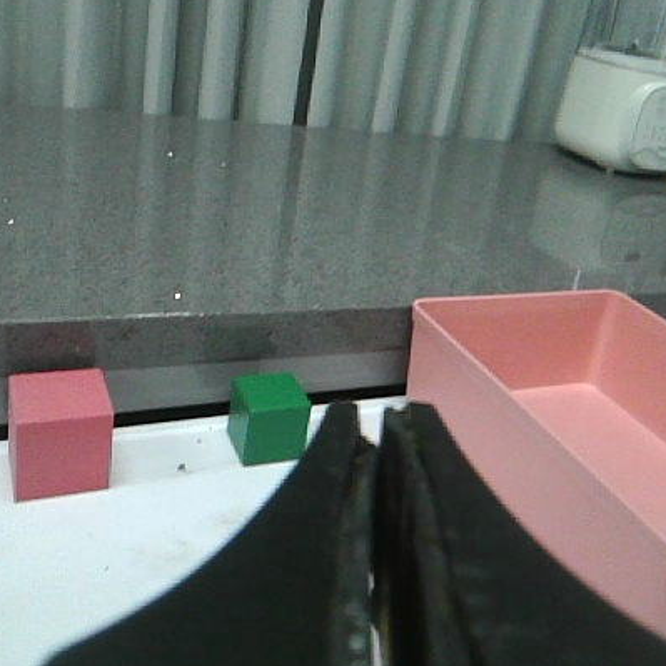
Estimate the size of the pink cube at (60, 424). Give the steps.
True size ≈ 8.2 cm
Endpoints: (56, 371), (65, 492)
Size in pixels = √((65 − 56)² + (492 − 371)²) = 121 px
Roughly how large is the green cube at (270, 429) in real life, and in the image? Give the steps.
True size ≈ 6.7 cm
Endpoints: (267, 373), (272, 462)
Size in pixels = √((272 − 267)² + (462 − 373)²) = 89 px
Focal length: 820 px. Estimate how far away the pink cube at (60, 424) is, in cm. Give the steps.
Distance from the camera = focal length × true size / size in pixels = 820 × 8.2 / 121 = 55.6 cm
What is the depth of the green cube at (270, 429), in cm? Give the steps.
Distance from the camera = focal length × true size / size in pixels = 820 × 6.7 / 89 = 61.7 cm
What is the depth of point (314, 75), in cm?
123.4
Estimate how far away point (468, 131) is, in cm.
142.2
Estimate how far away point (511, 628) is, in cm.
6.6
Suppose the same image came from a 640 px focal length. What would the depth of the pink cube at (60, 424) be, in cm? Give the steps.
Distance from the camera = focal length × true size / size in pixels = 640 × 8.2 / 121 = 43.4 cm
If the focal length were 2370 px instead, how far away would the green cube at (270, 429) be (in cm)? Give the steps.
Distance from the camera = focal length × true size / size in pixels = 2370 × 6.7 / 89 = 178.4 cm
